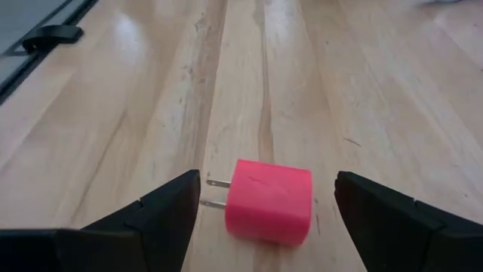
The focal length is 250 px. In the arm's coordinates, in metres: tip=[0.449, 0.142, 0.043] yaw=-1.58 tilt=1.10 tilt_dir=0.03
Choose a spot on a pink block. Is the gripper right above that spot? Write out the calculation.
Pink block: pixel (269, 201)
Spot straight below the gripper: (266, 179)
Gap right in the picture: about 0.001 m
Gap up in the picture: about -0.010 m
Picture right, in the arm's axes = (cos(yaw), sin(yaw)) = (cos(-1.58), sin(-1.58)) = (-0.009, -1.000)
Picture up, in the arm's axes = (-sin(yaw), cos(yaw)) = (1.000, -0.009)
Move = gap right * picture right + gap up * picture up = 0.001 * (-0.009, -1.000) + (-0.010) * (1.000, -0.009) = (-0.010, -0.001) m
Target = tip + move = (0.449, 0.142) + (-0.010, -0.001) = (0.439, 0.141) m
Distance to move = sqrt((-0.010)^2 + (-0.001)^2) = 0.010 m
Lined up (within 0.02 m)? 0.010 < 0.02, so yes
